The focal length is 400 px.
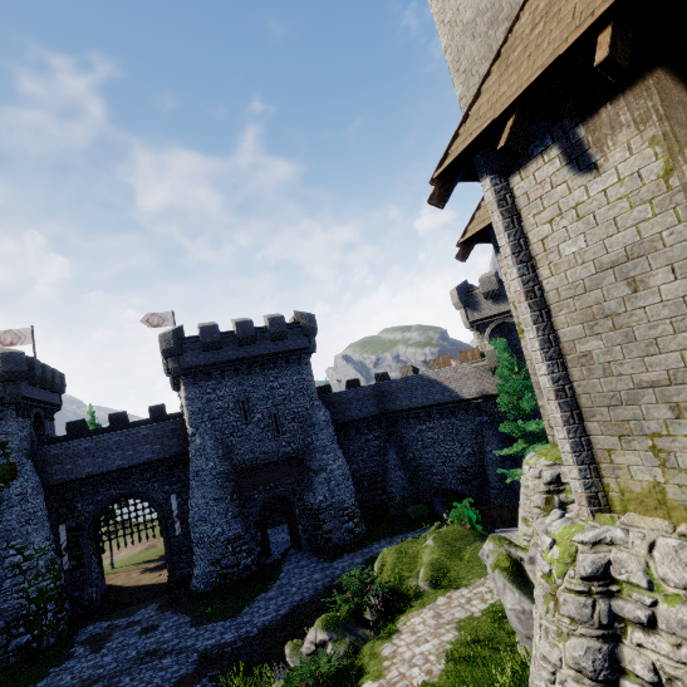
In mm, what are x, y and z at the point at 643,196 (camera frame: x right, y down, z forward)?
(3426, -1686, 4741)

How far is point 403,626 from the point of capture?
43.5 ft

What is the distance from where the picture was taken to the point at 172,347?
27.4 metres

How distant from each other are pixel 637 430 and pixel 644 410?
0.29 metres

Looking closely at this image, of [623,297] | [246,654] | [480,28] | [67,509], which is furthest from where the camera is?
[67,509]

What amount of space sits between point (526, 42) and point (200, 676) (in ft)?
74.1

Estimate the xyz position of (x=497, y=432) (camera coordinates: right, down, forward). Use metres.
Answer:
(10.90, 6.33, 29.27)

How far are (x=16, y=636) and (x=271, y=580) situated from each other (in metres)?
13.9

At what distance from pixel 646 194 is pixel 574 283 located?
1.31 m

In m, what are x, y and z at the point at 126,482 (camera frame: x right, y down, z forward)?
(-15.56, 9.95, 28.17)

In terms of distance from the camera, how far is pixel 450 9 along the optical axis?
35.0ft

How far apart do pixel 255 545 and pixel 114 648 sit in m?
9.46

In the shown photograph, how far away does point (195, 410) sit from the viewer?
28023 millimetres

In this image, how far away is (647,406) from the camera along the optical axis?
200 inches

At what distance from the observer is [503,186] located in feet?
20.8

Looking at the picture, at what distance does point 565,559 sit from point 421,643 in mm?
8803

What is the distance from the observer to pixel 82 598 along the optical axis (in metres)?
25.8

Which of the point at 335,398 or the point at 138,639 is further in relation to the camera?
the point at 335,398

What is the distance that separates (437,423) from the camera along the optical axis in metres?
32.2

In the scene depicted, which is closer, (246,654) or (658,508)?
(658,508)

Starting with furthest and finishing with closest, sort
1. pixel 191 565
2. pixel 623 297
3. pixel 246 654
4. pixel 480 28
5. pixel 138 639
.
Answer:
pixel 191 565, pixel 138 639, pixel 246 654, pixel 480 28, pixel 623 297

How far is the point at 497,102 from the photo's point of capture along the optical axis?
19.2 feet

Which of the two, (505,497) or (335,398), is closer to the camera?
(505,497)
